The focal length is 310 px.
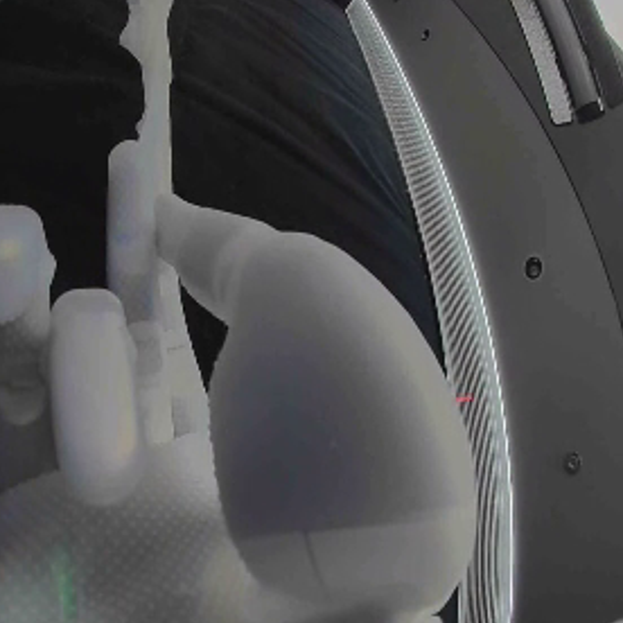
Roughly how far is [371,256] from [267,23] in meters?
1.083

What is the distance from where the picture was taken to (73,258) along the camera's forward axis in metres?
0.442

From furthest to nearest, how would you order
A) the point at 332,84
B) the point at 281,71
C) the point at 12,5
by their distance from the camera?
the point at 332,84 > the point at 281,71 > the point at 12,5

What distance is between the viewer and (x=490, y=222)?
1.322 metres

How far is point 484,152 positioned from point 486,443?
1069 millimetres

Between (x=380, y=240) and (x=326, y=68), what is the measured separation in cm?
89.1

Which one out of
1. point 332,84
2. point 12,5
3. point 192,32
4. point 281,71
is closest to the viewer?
point 12,5

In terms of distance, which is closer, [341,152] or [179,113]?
[179,113]

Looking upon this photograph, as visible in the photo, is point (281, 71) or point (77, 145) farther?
point (281, 71)

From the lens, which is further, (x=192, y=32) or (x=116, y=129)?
(x=192, y=32)

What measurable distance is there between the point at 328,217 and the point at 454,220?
0.782 m

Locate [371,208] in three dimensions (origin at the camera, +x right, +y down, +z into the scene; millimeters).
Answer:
(275, -357, 1329)

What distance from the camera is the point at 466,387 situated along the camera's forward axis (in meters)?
1.292

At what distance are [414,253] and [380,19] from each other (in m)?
1.707

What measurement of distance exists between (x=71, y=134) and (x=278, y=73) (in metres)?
0.954

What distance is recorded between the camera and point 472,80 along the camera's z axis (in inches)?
56.12

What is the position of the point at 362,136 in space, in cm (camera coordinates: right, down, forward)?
(29.7, -72.7, 152.1)

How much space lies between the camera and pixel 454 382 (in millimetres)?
1333

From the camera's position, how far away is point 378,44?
201.7 centimetres

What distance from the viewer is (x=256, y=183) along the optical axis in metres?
0.879

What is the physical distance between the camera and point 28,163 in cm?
40.3

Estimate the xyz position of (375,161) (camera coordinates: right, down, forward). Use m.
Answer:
(0.358, -0.615, 1.527)

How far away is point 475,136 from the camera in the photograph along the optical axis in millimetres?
1410
